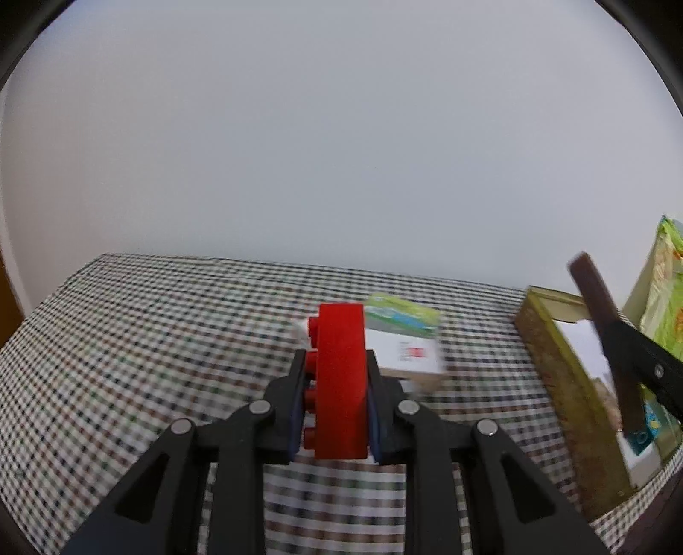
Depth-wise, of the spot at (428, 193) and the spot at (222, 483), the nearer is the spot at (222, 483).
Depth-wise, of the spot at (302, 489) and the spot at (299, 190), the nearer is the spot at (302, 489).
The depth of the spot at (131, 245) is 40.0 cm.
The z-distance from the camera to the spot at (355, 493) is 12.9 cm.
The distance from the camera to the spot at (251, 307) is 29.9 cm.
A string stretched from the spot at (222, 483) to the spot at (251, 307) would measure 26.3 cm.
